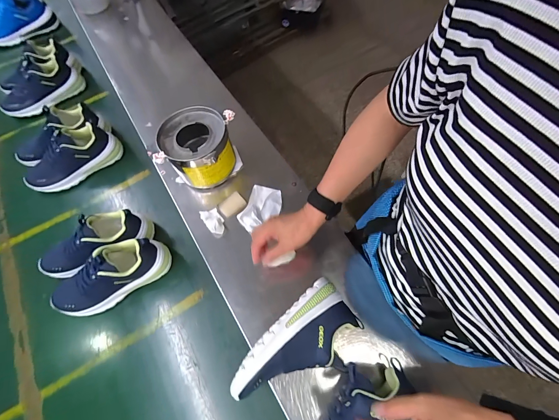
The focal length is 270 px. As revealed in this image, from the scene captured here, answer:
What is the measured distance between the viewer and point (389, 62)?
1.678 m

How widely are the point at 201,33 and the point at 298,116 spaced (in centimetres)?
67.7

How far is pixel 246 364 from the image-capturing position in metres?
0.389

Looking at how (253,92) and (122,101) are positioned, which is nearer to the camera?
(122,101)

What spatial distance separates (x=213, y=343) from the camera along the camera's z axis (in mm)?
507

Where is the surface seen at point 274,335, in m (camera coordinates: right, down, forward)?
(-0.007, 0.185, 0.399)

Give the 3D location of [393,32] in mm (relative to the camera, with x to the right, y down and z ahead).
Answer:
(701, -1093, 1672)

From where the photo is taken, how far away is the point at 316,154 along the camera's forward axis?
1441mm

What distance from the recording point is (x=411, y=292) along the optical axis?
37.8 centimetres

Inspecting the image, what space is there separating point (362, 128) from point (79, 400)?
65.1 centimetres

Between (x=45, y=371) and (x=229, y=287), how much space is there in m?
0.365

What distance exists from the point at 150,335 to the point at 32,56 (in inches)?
31.61

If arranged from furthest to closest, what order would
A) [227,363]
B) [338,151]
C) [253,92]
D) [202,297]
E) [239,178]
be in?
1. [253,92]
2. [239,178]
3. [202,297]
4. [227,363]
5. [338,151]

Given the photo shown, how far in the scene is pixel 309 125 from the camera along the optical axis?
1.547 meters

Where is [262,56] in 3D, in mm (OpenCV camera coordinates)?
(-111, -1013, 1787)

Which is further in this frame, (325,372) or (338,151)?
(325,372)

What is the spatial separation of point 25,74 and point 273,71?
1.406 m

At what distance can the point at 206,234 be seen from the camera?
0.577 meters

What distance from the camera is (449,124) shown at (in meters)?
0.228

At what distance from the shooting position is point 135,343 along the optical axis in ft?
1.686

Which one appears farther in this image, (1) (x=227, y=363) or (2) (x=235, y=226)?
(2) (x=235, y=226)

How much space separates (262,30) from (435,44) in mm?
1858

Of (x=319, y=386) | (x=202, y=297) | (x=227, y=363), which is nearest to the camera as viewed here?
(x=319, y=386)
